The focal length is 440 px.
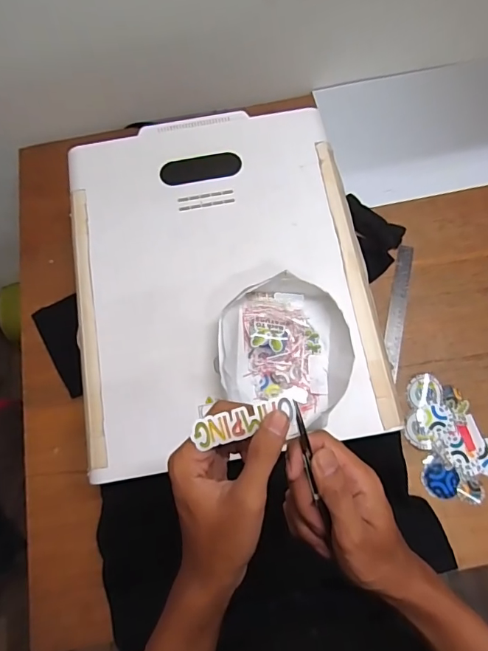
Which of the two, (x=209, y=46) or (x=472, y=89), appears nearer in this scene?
(x=472, y=89)

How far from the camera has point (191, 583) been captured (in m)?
0.305

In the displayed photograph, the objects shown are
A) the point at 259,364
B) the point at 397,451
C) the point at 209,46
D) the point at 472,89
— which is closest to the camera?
the point at 259,364

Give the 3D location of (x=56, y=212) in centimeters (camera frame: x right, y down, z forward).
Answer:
(-36.2, -21.9, 85.7)

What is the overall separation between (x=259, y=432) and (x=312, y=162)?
48.3 cm

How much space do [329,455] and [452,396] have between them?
48.7 centimetres

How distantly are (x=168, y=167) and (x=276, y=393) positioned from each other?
14.98 inches

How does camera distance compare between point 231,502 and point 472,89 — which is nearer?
point 231,502

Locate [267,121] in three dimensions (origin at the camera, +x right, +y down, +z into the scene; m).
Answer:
(0.037, -0.316, 0.687)

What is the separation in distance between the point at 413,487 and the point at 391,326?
0.853ft

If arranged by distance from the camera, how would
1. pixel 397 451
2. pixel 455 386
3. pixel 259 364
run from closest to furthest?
pixel 259 364
pixel 397 451
pixel 455 386

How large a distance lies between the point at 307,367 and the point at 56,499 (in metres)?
0.454

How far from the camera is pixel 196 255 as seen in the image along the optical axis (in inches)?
25.05

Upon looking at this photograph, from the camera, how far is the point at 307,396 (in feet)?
1.835

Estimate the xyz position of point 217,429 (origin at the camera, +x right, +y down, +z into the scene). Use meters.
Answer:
(-0.019, 0.075, 0.322)

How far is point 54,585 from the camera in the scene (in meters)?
0.660

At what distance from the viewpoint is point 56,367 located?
76.0 cm

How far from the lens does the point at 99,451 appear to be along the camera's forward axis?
22.13 inches

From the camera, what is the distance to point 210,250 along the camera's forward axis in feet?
2.087

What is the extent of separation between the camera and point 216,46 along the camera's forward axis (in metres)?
1.097

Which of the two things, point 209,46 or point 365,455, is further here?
point 209,46

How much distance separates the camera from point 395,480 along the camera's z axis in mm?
645

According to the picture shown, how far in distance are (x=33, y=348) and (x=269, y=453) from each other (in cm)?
60.4
